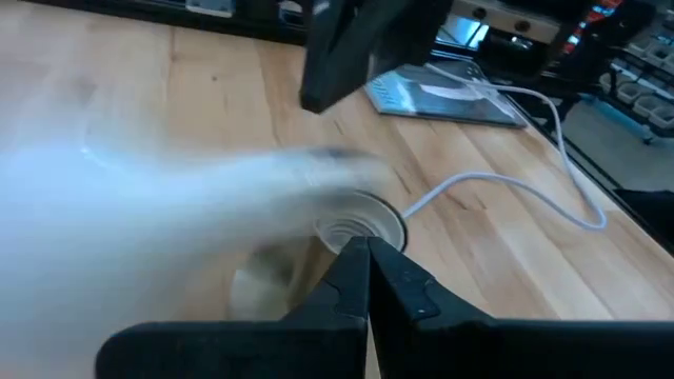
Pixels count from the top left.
1. How much more distant than the spot at (423, 232) is the spot at (388, 99)?
[1] 0.026 m
[2] 0.124 m
[3] 0.057 m
[2] 0.124 m
2. What's the camera depth reading for the spot at (71, 57)?
[1] 1.212 m
[2] 0.145 m
[3] 0.294 m
[4] 0.597 m
[3] 0.294 m
3. Give the depth of the spot at (275, 148) relative to the camera.
[1] 0.163 m
[2] 0.279 m
[2] 0.279 m
4. Estimate how far from the lens the spot at (370, 248) is.
[1] 0.145 m
[2] 0.225 m
[3] 0.351 m
[4] 0.093 m
[4] 0.093 m
